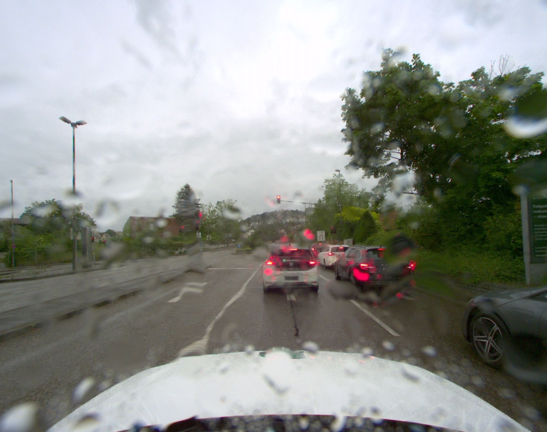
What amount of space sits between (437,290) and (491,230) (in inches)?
122

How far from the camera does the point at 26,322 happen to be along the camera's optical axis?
201 inches

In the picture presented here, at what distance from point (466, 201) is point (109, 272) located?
63.4 ft

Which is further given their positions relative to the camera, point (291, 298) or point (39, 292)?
point (39, 292)

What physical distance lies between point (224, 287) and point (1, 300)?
666 cm

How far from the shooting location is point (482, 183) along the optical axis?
32.2 feet

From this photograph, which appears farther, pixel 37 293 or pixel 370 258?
pixel 37 293

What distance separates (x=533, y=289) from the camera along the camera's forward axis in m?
2.95

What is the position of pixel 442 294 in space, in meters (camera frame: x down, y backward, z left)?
(2.33, -8.10, -5.08)

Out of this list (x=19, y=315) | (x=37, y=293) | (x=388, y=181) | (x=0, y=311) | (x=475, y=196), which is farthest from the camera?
(x=388, y=181)

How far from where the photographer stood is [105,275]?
15.0 metres

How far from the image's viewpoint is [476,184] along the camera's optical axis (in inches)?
431

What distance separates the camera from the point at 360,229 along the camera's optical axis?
1123 inches

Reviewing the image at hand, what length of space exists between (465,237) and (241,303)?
943 centimetres

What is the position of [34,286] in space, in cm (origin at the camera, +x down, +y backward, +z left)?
(290, -1139, 982)

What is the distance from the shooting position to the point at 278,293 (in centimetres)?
822

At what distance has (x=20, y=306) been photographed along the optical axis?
7.33m

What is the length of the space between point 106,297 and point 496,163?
12.9 metres

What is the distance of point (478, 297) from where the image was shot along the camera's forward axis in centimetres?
352

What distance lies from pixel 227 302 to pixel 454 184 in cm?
1248

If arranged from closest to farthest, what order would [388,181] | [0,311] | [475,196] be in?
[0,311] < [475,196] < [388,181]

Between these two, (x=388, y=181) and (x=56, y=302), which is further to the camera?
(x=388, y=181)

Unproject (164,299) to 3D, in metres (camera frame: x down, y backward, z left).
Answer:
(2.33, -7.66, 3.04)
